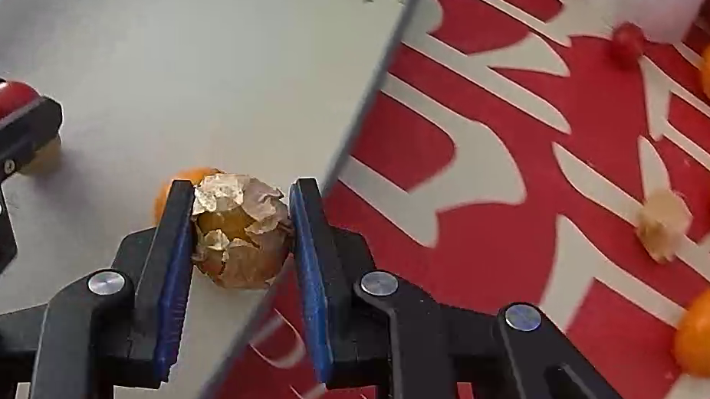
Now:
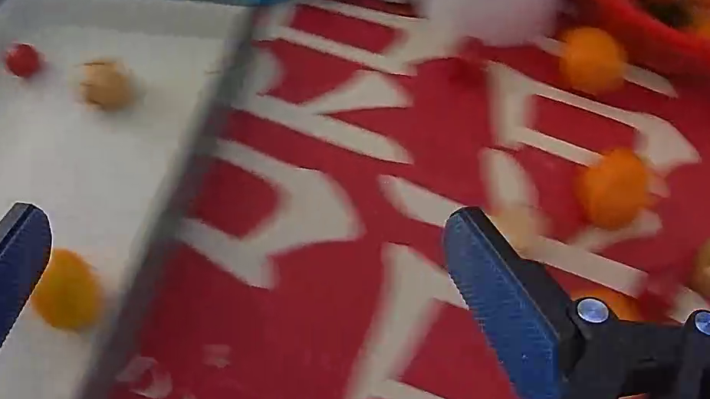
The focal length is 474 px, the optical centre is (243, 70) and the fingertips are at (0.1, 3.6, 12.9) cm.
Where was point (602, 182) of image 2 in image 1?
out of view
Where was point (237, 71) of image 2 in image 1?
[411, 6]
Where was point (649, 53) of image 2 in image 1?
out of view
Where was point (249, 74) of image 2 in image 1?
[418, 11]
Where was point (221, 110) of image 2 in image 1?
[396, 43]
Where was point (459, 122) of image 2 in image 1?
[614, 104]
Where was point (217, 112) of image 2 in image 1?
[394, 44]
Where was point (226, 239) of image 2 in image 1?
[389, 185]
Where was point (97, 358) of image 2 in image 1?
[248, 321]
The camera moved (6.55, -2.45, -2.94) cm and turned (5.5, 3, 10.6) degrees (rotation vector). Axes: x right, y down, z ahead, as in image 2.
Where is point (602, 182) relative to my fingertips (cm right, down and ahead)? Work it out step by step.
Match in image 1: out of view, so can't triangulate
Depth ≈ 15.0 cm
Right of the camera ≈ 14.8 cm
Down from the camera ≈ 4.6 cm
From the fingertips = (right, down, depth) - fingertips = (14.8, 4.6, 15.0) - (0.1, 3.6, 12.9) = (14.7, 1.0, 2.1) cm
Would the fingertips close on that exact spot? no
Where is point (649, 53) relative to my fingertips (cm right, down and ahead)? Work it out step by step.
Match in image 1: out of view, so can't triangulate
Depth ≈ 18.4 cm
Right of the camera ≈ 21.8 cm
Down from the camera ≈ -0.9 cm
From the fingertips = (right, down, depth) - fingertips = (21.8, -0.9, 18.4) - (0.1, 3.6, 12.9) = (21.7, -4.5, 5.5) cm
Would the fingertips close on that exact spot? no
